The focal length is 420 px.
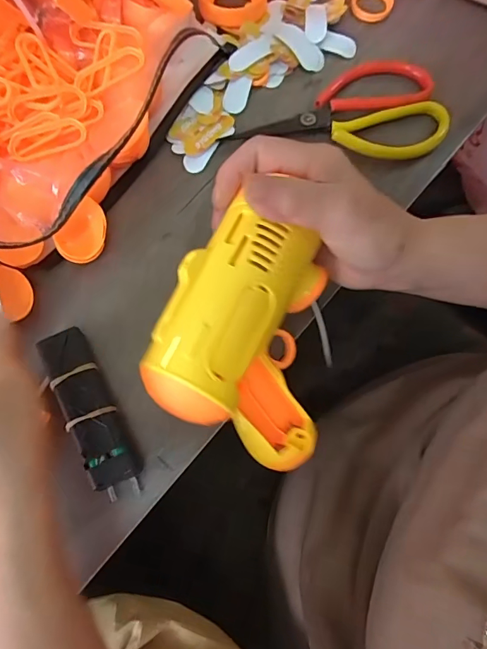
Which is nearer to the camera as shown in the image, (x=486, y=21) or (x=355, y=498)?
(x=355, y=498)

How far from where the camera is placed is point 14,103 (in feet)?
1.00

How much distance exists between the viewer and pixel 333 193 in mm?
232

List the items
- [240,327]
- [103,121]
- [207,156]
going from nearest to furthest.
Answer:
[240,327], [103,121], [207,156]

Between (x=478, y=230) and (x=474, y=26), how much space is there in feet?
0.81

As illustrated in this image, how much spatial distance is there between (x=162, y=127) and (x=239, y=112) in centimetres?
6.5

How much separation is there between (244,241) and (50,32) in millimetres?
261

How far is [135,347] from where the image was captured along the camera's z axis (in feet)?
0.98

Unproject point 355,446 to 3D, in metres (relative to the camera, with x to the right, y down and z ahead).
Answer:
(0.080, 0.092, 0.308)

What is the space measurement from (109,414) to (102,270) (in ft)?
0.36

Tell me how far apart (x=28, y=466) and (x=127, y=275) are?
174 millimetres

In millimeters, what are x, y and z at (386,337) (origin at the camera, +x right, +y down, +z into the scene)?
(139, 17, 436)

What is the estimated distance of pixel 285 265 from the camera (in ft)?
0.77

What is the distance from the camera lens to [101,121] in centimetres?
31.5

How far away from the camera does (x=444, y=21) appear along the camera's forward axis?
42.1cm

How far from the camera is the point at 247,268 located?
0.23 m

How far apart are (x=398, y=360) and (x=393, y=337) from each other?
2.3cm

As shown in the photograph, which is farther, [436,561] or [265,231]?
[265,231]

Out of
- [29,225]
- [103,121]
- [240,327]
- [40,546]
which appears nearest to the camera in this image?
[40,546]

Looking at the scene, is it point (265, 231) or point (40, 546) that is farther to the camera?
point (265, 231)

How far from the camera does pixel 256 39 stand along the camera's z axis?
1.287ft

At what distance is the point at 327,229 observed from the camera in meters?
0.24

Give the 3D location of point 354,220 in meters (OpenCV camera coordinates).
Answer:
(0.055, -0.051, 0.235)
